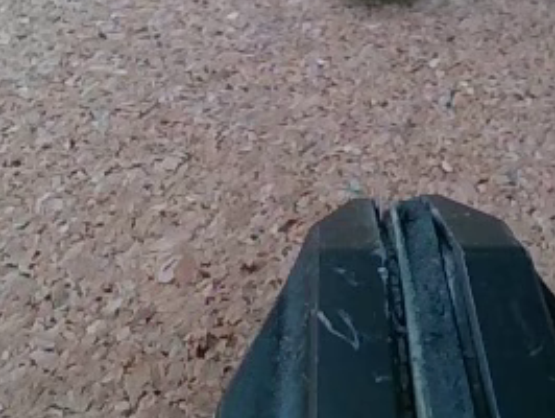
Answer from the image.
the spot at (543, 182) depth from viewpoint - 0.126 metres.
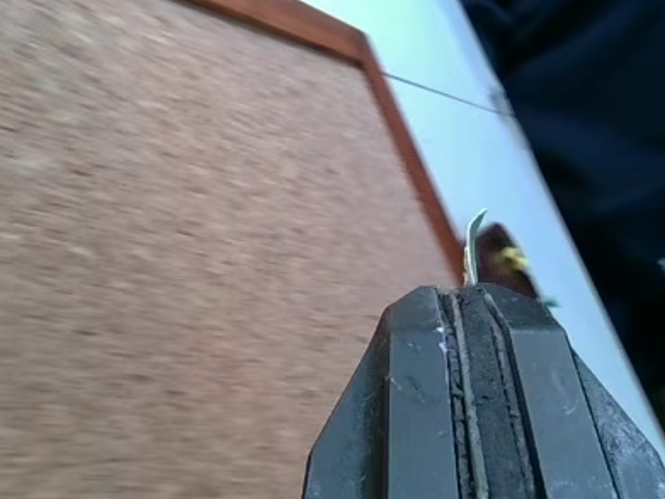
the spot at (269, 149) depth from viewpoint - 0.186 metres.
